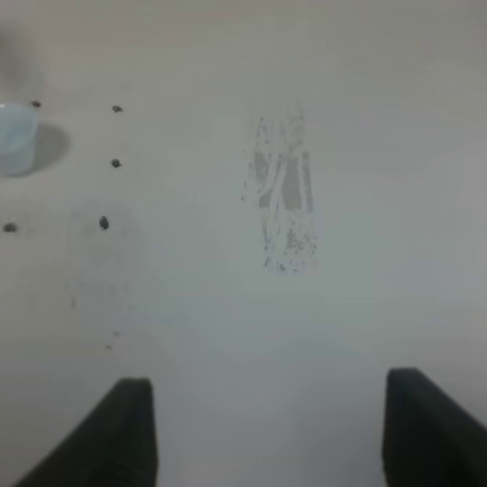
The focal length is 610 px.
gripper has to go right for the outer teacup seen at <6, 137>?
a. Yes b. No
b
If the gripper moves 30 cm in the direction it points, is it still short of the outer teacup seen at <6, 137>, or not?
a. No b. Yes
b
